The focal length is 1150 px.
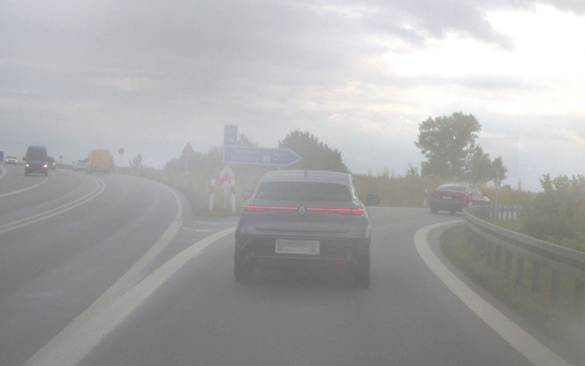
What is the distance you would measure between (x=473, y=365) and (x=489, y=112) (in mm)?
27753

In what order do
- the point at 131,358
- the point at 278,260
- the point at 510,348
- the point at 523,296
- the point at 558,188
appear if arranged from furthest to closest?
the point at 558,188 → the point at 523,296 → the point at 278,260 → the point at 510,348 → the point at 131,358

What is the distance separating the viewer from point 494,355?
31.8 feet

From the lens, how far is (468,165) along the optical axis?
3627cm

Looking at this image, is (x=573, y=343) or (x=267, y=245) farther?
(x=267, y=245)

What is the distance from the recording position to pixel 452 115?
36301mm

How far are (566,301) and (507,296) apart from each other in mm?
1110

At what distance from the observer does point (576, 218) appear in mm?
34714

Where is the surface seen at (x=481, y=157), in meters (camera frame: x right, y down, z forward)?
(5.96, -0.80, 36.24)

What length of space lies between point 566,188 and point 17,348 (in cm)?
3083

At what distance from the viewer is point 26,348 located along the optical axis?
365 inches

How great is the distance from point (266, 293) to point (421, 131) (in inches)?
914

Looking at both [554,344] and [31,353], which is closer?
[31,353]

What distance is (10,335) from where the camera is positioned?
394 inches

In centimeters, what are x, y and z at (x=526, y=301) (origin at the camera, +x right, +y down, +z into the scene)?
(289, 146, 1422)

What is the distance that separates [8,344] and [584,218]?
27750 millimetres

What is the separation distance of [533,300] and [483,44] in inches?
887

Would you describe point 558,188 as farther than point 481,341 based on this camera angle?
Yes

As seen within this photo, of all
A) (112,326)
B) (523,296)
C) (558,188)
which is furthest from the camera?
(558,188)

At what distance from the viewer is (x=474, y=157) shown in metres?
36.2

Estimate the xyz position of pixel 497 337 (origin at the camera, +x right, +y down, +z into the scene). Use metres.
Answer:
(1.90, 1.43, 10.68)

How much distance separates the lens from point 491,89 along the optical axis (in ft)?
118

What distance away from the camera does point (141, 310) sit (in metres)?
11.8
